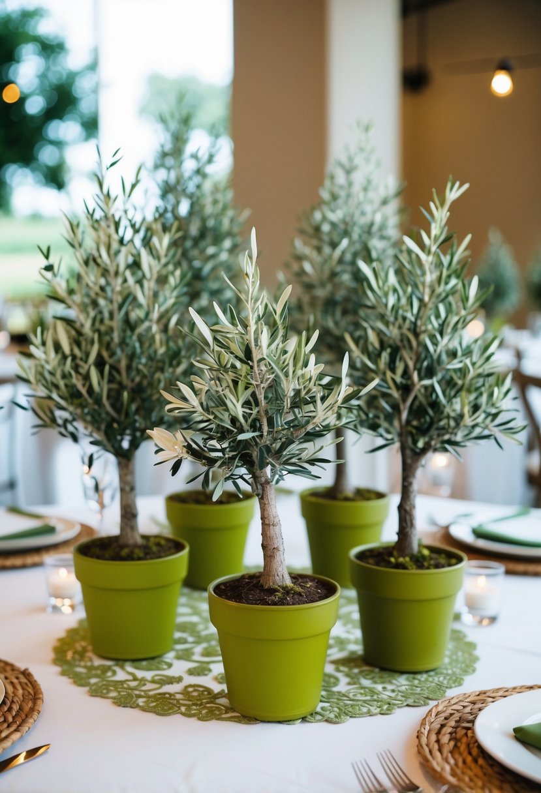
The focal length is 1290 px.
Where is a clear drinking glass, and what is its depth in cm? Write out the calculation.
Location: (99, 480)
Opposite edges: (98, 448), (100, 529)
Size in pixels = √((100 - 98)² + (529 - 448)²) = 81 px
Real size ≈ 11.6 cm
Depth = focal length · real size / size in pixels = 1290 · 11.6 / 81 = 184.7 cm
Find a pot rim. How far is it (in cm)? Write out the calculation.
Location: (273, 608)
Opposite edges: (209, 595), (339, 597)
Size in pixels = √((339 - 209)² + (597 - 595)²) = 130 px
Real size ≈ 12.4 cm
Depth = focal length · real size / size in pixels = 1290 · 12.4 / 130 = 123.0 cm
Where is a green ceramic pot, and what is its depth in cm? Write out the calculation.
Location: (273, 653)
Opposite edges: (234, 576), (293, 718)
Size in pixels = √((293 - 234)² + (718 - 576)²) = 154 px
Real size ≈ 14.8 cm
Depth = focal length · real size / size in pixels = 1290 · 14.8 / 154 = 124.0 cm
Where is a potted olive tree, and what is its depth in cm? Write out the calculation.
Location: (115, 400)
Opposite edges: (99, 166), (127, 658)
Size in pixels = √((127 - 99)² + (658 - 166)²) = 493 px
Real size ≈ 56.2 cm
Depth = focal length · real size / size in pixels = 1290 · 56.2 / 493 = 147.1 cm
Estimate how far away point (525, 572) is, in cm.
171.3
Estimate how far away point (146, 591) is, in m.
1.398
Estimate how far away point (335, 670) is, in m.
1.376
